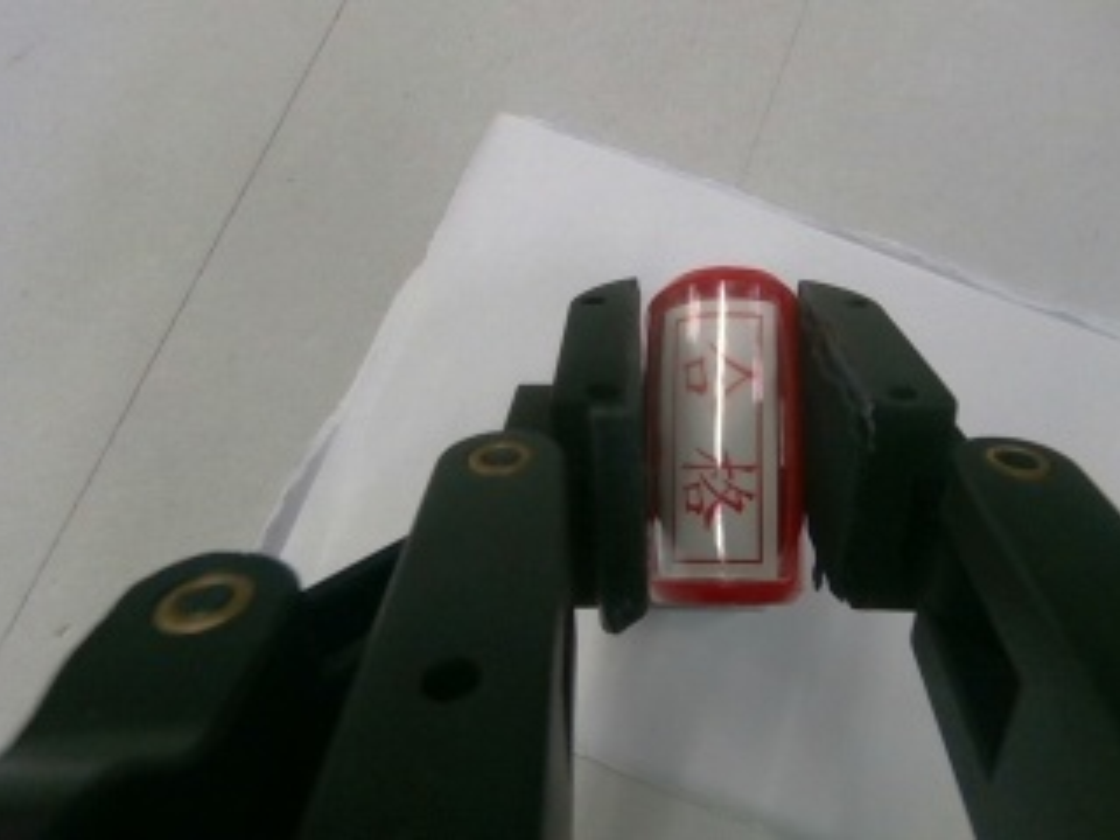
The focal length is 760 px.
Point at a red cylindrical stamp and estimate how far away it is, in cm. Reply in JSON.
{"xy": [722, 313], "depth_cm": 10.6}
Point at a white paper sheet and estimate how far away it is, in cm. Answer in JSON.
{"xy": [750, 708], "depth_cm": 13.2}
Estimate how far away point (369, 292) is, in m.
0.14
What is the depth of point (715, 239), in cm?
15.1
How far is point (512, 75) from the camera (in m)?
0.16
